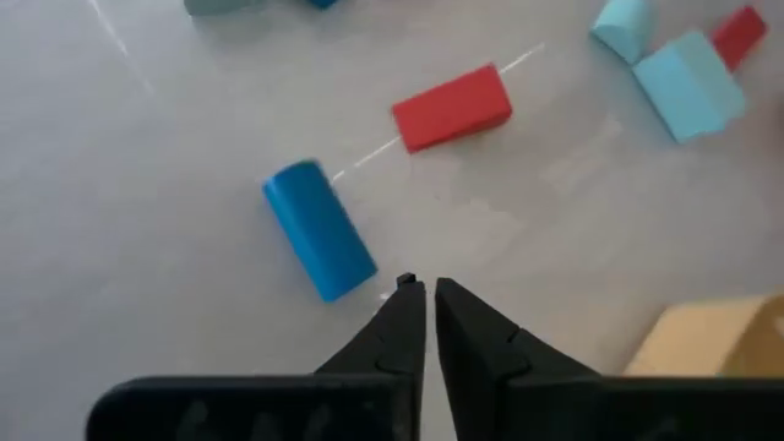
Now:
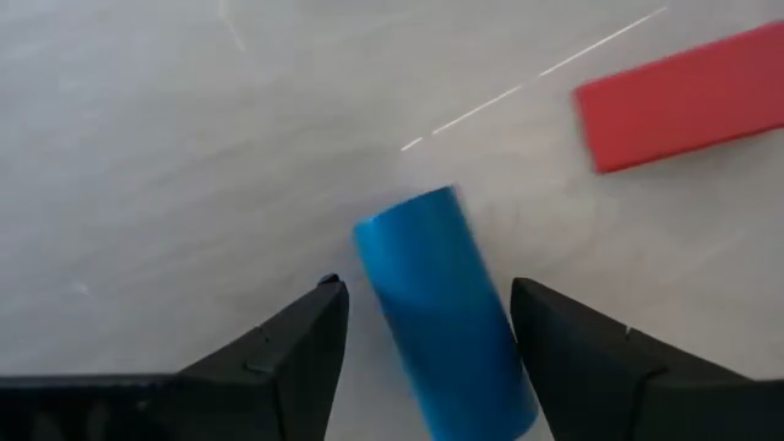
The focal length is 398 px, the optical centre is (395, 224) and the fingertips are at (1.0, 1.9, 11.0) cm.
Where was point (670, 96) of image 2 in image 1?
[439, 107]
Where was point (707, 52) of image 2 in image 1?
[454, 83]
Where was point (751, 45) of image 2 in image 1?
[475, 79]
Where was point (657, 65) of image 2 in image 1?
[430, 91]
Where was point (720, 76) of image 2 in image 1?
[463, 95]
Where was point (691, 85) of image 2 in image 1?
[449, 100]
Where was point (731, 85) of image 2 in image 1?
[468, 100]
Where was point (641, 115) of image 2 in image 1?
[426, 119]
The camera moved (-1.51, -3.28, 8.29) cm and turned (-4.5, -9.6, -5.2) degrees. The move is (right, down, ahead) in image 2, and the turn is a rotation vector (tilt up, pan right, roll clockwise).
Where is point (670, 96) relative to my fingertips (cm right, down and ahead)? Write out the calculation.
Match in image 1: (439, 107)
Lens distortion: small
Without the rotation = (439, 107) rotated by (4.5, 9.6, 5.2) degrees = (523, 75)
Disparity in x = 523 - 670 = -147 px
Pixels from centre = 523 - 395 = 128 px
Depth = (focal length * move right - pixels from centre * move ahead) / disparity = (398 * (-1.51) - 128 * 8.29) / (-147) = (-600.98 - 1061.12) / (-147) = -1662.1 / (-147) = 11.3 cm
Right of the camera = (x - centre x) * depth / focal length = (670 - 395) * 11.3 / 398 = 7.8 cm
Down from the camera = (y - centre y) * depth / focal length = (96 - 224) * 11.3 / 398 = -3.6 cm
From the fingertips = (right, down, depth) - fingertips = (7.8, -3.6, 11.3) - (1.0, 1.9, 11.0) = (6.8, -5.5, 0.3) cm
Between the fingers? no
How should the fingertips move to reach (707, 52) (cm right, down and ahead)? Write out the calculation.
Match in image 1: (454, 83)
Lens distortion: small
Without the rotation = (454, 83) rotated by (4.5, 9.6, 5.2) degrees = (543, 49)
Disparity in x = 543 - 707 = -164 px
Pixels from centre = 543 - 395 = 148 px
Depth = (focal length * move right - pixels from centre * move ahead) / disparity = (398 * (-1.51) - 148 * 8.29) / (-164) = (-600.98 - 1226.92) / (-164) = -1827.9 / (-164) = 11.1 cm
Right of the camera = (x - centre x) * depth / focal length = (707 - 395) * 11.1 / 398 = 8.7 cm
Down from the camera = (y - centre y) * depth / focal length = (52 - 224) * 11.1 / 398 = -4.8 cm
From the fingertips = (right, down, depth) - fingertips = (8.7, -4.8, 11.1) - (1.0, 1.9, 11.0) = (7.7, -6.7, 0.1) cm
Between the fingers? no
